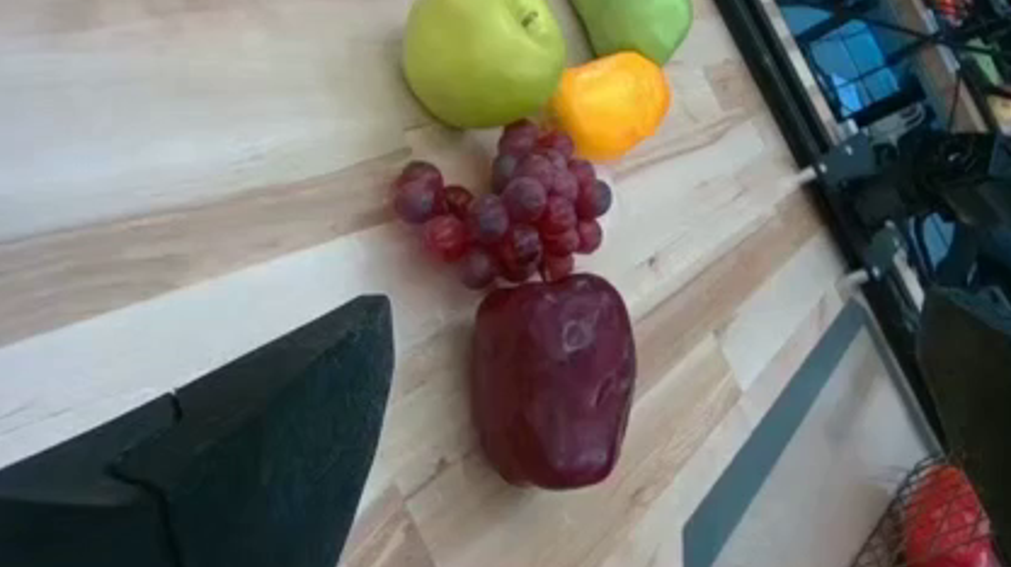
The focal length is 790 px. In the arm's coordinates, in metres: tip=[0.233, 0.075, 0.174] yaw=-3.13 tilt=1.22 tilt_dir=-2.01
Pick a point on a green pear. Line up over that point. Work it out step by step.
Green pear: pixel (629, 1)
Spot straight below the gripper: (87, 547)
Gap right in the picture ≈ 0.182 m
Gap up in the picture ≈ 0.355 m
Picture right, in the arm's axes = (cos(yaw), sin(yaw)) = (cos(-3.13), sin(-3.13)) = (-1.000, -0.012)
Picture up, in the arm's axes = (-sin(yaw), cos(yaw)) = (0.012, -1.000)
Move = gap right × picture right + gap up × picture up = 0.182 × (-1.000, -0.012) + 0.355 × (0.012, -1.000) = (-0.178, -0.357) m
Goal = tip + move = (0.233, 0.075) + (-0.178, -0.357) = (0.055, -0.282) m
Distance to move = √((-0.178)² + (-0.357)²) = 0.399 m
Lined up before the move (within 0.02 m)? 0.399 ≥ 0.02, so no
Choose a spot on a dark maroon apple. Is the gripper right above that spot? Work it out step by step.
Dark maroon apple: pixel (553, 374)
Spot straight below the gripper: (87, 547)
Gap right in the picture ≈ 0.121 m
Gap up in the picture ≈ 0.076 m
Picture right, in the arm's axes = (cos(yaw), sin(yaw)) = (cos(-3.13), sin(-3.13)) = (-1.000, -0.012)
Picture up, in the arm's axes = (-sin(yaw), cos(yaw)) = (0.012, -1.000)
Move = gap right × picture right + gap up × picture up = 0.121 × (-1.000, -0.012) + 0.076 × (0.012, -1.000) = (-0.120, -0.077) m
Goal = tip + move = (0.233, 0.075) + (-0.120, -0.077) = (0.113, -0.002) m
Distance to move = √((-0.120)² + (-0.077)²) = 0.143 m
Lined up (within 0.02 m)? 0.143 ≥ 0.02, so no
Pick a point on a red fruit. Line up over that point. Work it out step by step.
Red fruit: pixel (444, 233)
Spot straight below the gripper: (87, 547)
Gap right in the picture ≈ 0.085 m
Gap up in the picture ≈ 0.134 m
Picture right, in the arm's axes = (cos(yaw), sin(yaw)) = (cos(-3.13), sin(-3.13)) = (-1.000, -0.012)
Picture up, in the arm's axes = (-sin(yaw), cos(yaw)) = (0.012, -1.000)
Move = gap right × picture right + gap up × picture up = 0.085 × (-1.000, -0.012) + 0.134 × (0.012, -1.000) = (-0.083, -0.135) m
Goal = tip + move = (0.233, 0.075) + (-0.083, -0.135) = (0.150, -0.060) m
Distance to move = √((-0.083)² + (-0.135)²) = 0.158 m
Lined up before the move (within 0.02 m)? 0.158 ≥ 0.02, so no
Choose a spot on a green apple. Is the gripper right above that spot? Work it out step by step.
Green apple: pixel (483, 30)
Spot straight below the gripper: (87, 547)
Gap right in the picture ≈ 0.067 m
Gap up in the picture ≈ 0.222 m
Picture right, in the arm's axes = (cos(yaw), sin(yaw)) = (cos(-3.13), sin(-3.13)) = (-1.000, -0.012)
Picture up, in the arm's axes = (-sin(yaw), cos(yaw)) = (0.012, -1.000)
Move = gap right × picture right + gap up × picture up = 0.067 × (-1.000, -0.012) + 0.222 × (0.012, -1.000) = (-0.064, -0.223) m
Goal = tip + move = (0.233, 0.075) + (-0.064, -0.223) = (0.169, -0.148) m
Distance to move = √((-0.064)² + (-0.223)²) = 0.232 m
Lined up (within 0.02 m)? 0.232 ≥ 0.02, so no
